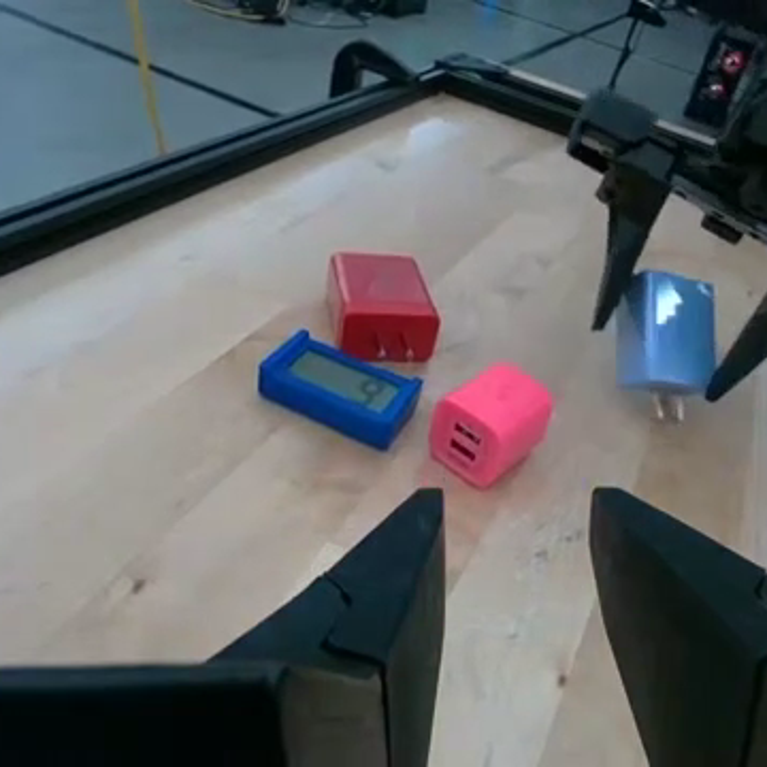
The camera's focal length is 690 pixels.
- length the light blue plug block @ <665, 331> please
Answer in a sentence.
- The estimated length of the light blue plug block @ <665, 331> is 7.3 cm.
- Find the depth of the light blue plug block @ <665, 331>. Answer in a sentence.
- From the lens, the light blue plug block @ <665, 331> is about 33.0 cm away.
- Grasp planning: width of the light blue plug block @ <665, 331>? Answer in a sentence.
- Width-wise, the light blue plug block @ <665, 331> comes in at 4.7 cm.
